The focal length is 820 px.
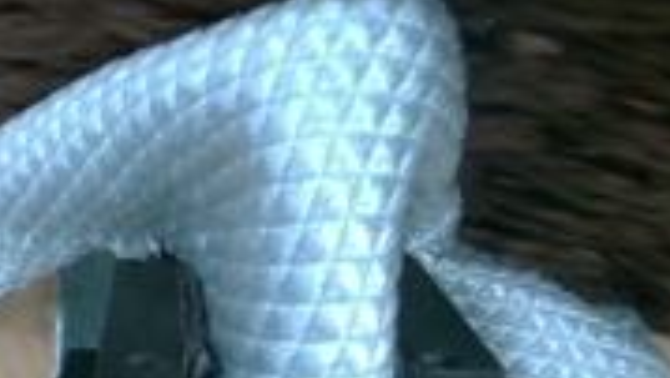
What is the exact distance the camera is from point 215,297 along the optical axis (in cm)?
7.7

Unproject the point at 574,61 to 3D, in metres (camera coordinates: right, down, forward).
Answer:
(0.021, -0.011, 0.081)

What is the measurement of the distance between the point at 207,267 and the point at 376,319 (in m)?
0.017

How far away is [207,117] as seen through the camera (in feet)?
0.236

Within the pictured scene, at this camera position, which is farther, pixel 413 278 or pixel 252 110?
pixel 413 278

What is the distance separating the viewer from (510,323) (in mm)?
106

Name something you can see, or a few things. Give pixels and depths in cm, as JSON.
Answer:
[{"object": "pale blue quilted cloth", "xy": [297, 260], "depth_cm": 7.2}]

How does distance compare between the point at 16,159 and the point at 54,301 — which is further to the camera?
the point at 54,301

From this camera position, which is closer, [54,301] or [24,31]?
[24,31]

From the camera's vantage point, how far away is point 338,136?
0.231 ft

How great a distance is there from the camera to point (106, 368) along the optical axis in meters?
0.069

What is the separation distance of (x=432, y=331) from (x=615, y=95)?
2.9 cm

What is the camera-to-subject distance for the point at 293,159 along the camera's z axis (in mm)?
71

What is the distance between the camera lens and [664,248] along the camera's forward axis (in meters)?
0.112

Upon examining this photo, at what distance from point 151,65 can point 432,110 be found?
0.025 meters

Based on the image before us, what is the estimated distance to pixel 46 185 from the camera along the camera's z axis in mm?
82

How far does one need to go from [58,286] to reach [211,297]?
3.1cm

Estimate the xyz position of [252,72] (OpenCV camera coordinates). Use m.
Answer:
(-0.007, -0.010, 0.070)
